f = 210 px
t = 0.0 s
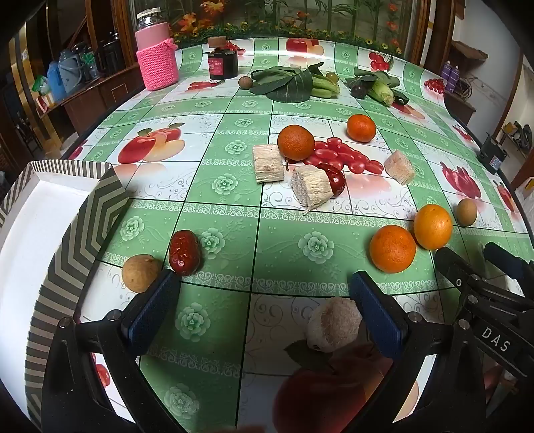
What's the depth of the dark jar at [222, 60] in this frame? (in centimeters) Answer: around 28.8 cm
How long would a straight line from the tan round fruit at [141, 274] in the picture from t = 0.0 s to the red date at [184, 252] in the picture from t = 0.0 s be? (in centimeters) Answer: around 2.8 cm
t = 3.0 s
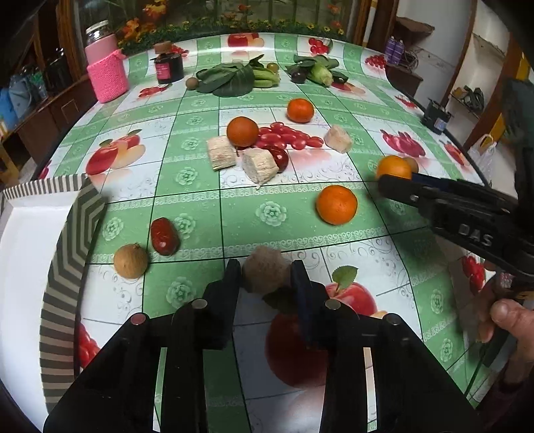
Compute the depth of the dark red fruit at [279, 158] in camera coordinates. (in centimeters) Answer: around 16.6 cm
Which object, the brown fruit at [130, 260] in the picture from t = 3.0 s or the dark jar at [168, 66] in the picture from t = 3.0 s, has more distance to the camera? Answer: the dark jar
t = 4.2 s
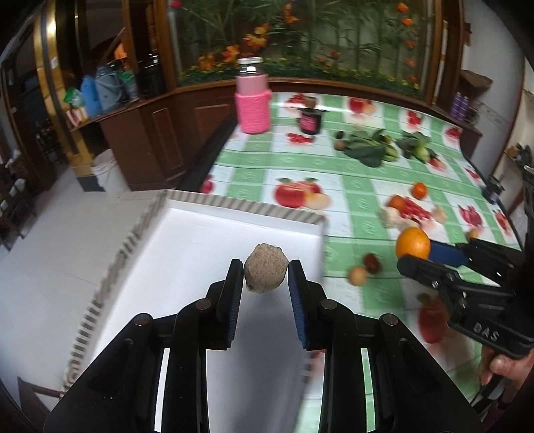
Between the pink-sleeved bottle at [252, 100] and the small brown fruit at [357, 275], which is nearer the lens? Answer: the small brown fruit
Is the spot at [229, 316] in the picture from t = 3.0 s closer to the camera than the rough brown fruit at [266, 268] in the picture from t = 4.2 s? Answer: yes
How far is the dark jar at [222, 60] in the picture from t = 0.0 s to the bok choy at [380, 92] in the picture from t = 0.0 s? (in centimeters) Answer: around 28.5 cm
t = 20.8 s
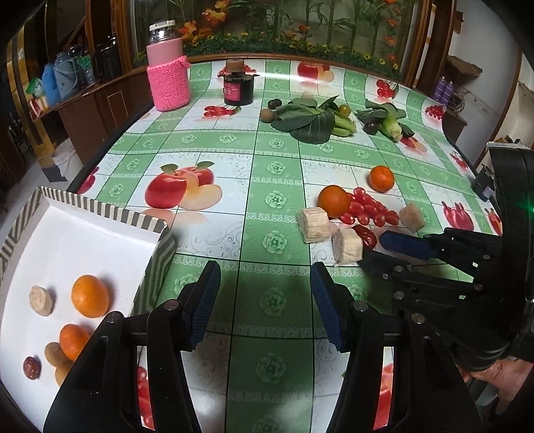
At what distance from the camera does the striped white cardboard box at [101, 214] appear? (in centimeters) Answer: around 14.7 cm
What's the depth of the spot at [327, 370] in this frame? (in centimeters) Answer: around 11.1 cm
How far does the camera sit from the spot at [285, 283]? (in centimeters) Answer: around 15.4 cm
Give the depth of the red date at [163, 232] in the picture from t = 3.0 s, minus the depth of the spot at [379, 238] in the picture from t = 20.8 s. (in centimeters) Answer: -5.1 cm
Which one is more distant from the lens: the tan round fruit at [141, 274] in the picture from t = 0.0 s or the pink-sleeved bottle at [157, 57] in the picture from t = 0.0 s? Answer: the pink-sleeved bottle
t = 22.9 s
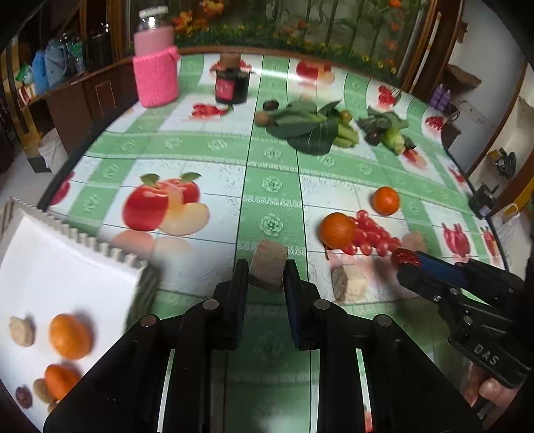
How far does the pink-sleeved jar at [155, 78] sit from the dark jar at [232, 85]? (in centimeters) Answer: around 13.2 cm
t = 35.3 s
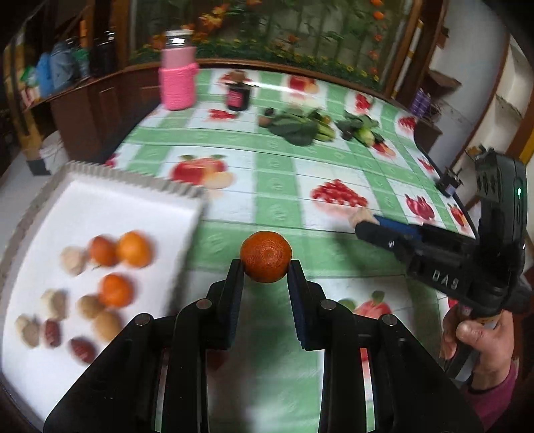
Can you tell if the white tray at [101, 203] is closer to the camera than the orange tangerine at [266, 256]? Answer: no
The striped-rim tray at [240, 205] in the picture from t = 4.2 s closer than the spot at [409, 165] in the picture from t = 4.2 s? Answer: yes
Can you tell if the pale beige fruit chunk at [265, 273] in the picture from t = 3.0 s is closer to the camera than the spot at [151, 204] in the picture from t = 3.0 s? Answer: yes
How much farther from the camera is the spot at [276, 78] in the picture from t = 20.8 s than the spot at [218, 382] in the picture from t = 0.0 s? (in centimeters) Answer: 33.5 cm
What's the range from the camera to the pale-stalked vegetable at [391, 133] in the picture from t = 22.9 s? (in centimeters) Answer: around 29.0 cm
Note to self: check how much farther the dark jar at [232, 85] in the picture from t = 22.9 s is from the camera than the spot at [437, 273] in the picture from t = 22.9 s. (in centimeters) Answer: around 15.9 cm
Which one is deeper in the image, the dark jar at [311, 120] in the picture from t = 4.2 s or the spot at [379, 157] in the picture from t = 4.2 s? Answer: the dark jar at [311, 120] in the picture from t = 4.2 s
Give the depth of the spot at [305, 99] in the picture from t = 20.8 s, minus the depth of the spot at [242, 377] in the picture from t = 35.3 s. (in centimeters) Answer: 17.7 cm
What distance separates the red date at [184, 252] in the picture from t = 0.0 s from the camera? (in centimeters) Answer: around 10.8 cm
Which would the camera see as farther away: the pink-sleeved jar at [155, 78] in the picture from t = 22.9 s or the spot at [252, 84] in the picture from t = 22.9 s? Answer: the spot at [252, 84] in the picture from t = 22.9 s
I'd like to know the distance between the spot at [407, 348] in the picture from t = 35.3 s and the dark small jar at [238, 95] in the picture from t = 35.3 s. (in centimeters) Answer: around 46.2 cm
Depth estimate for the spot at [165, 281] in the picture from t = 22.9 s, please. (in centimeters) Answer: around 13.7 cm
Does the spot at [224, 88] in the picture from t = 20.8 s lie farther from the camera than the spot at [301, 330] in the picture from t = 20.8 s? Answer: yes
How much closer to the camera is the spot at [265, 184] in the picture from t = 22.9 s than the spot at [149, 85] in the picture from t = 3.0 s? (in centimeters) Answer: 10.5 cm
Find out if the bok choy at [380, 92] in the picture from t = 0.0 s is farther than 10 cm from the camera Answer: yes
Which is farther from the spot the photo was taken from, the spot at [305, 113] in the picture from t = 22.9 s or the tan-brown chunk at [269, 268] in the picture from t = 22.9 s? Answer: the spot at [305, 113] in the picture from t = 22.9 s
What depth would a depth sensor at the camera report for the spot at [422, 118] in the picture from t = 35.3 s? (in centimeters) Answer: around 109.3 cm
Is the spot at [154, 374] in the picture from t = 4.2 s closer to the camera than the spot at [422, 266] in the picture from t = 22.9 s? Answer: yes
